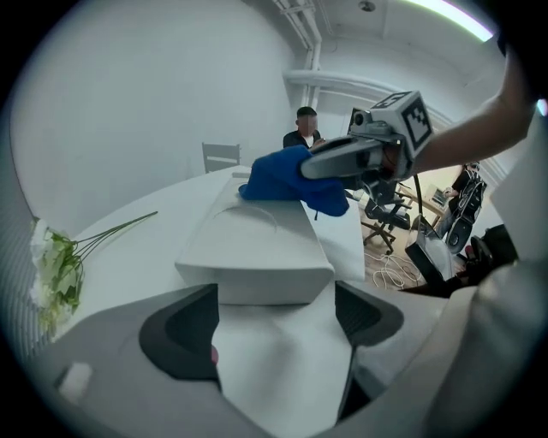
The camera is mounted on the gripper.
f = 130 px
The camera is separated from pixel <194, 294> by 6.0 cm.
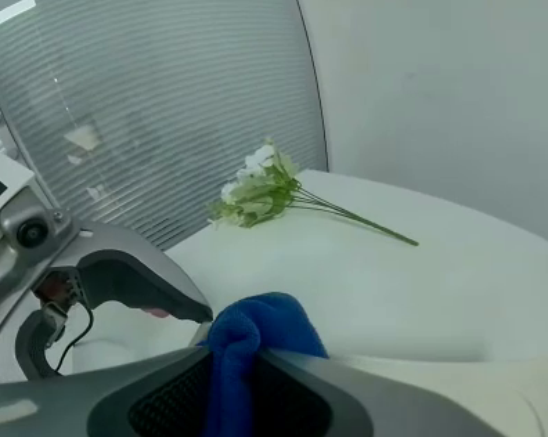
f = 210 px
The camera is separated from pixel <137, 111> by 48.9 cm.
